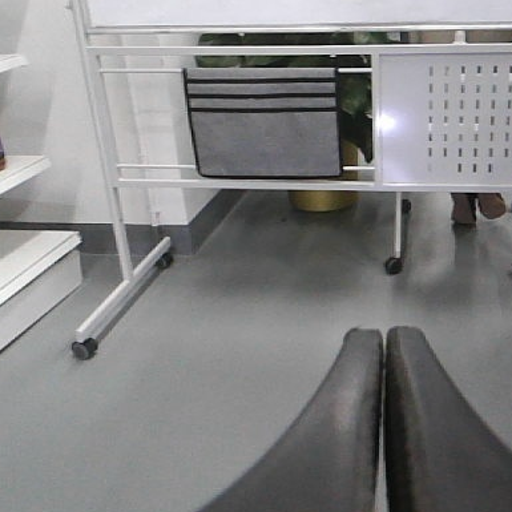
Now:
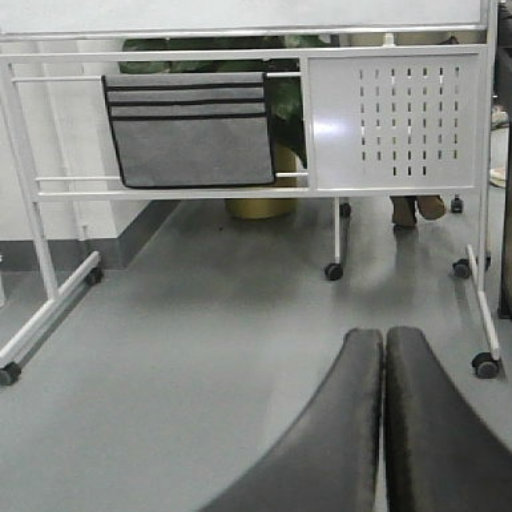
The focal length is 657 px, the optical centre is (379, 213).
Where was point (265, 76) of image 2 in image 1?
[337, 72]
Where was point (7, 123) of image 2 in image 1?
[93, 111]
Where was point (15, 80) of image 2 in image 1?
[102, 71]
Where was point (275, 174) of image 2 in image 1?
[342, 168]
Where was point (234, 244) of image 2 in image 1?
[297, 235]
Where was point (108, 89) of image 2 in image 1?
[188, 81]
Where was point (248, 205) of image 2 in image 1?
[310, 197]
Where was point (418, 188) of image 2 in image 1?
[482, 185]
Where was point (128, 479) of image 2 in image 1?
[197, 454]
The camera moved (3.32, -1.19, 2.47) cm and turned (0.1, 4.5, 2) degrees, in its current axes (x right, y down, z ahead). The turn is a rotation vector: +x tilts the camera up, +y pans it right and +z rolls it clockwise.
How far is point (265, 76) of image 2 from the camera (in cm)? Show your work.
Same point in image 1: (337, 72)
Lens distortion: small
Without the rotation = (337, 72) rotated by (-0.1, -4.5, -2) degrees = (280, 74)
Parallax in x = 280 − 265 = 15 px
Pixels from centre = 280 − 379 = -99 px
Depth = (focal length × move right − pixels from centre × move ahead) / parallax = (657 × 3.32 − (-99) × 2.47) / 15 = (2181.24 − (-244.53)) / 15 = 2425.77 / 15 = 161.7 cm
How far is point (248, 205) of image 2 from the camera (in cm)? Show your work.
Same point in image 1: (310, 197)
Lens distortion: small
Without the rotation = (310, 197) rotated by (-0.1, -4.5, -2) degrees = (257, 201)
Parallax in x = 257 − 248 = 9 px, too small to triangulate
Depth by eye ≈ 257.1 cm
